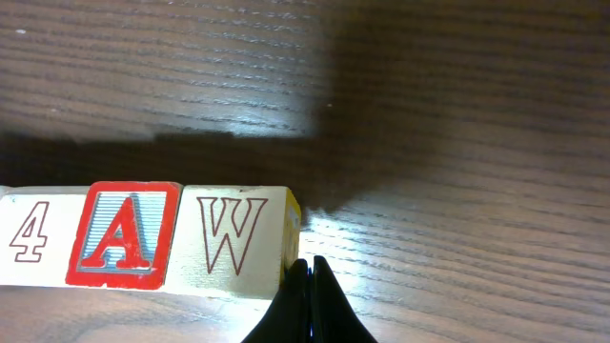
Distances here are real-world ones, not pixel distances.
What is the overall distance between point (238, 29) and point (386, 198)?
2.85 inches

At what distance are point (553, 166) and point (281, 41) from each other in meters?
0.092

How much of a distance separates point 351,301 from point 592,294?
0.084 m

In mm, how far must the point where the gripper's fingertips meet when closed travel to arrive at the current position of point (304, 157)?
40

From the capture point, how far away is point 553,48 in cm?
8.4

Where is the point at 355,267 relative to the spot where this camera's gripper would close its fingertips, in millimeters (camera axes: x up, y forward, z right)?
(-2, 23, 21)

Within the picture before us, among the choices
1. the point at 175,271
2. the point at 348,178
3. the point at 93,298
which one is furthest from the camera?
the point at 93,298

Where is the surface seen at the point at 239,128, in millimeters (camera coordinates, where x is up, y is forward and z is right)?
(14, 104, -21)

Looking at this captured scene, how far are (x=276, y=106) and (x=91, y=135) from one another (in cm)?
7.1

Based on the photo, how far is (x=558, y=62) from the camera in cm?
8.5

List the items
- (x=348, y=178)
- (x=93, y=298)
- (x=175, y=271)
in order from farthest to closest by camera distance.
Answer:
(x=93, y=298)
(x=348, y=178)
(x=175, y=271)

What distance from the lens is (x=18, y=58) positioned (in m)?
0.106

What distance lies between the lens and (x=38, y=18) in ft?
0.329

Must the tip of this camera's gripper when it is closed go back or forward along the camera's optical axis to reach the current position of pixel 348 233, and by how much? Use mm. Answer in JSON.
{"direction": "forward", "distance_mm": 18}

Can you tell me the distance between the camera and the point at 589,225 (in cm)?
10.0

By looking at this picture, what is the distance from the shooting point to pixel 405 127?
0.097 m

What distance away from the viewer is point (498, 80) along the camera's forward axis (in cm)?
8.9

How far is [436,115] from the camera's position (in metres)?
0.095

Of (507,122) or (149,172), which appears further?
(149,172)

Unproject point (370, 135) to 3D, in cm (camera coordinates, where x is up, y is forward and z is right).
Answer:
(1.1, 9.9, 2.2)

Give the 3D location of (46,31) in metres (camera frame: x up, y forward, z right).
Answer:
(0.046, 0.101, -0.085)

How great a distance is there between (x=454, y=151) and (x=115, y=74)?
0.375 feet

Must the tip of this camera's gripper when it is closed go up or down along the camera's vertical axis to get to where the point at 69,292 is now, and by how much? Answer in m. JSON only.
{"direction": "down", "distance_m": 0.023}

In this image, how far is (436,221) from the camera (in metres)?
0.107

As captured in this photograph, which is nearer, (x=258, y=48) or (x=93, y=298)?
(x=258, y=48)

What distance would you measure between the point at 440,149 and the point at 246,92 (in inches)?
2.54

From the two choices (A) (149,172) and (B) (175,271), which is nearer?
(B) (175,271)
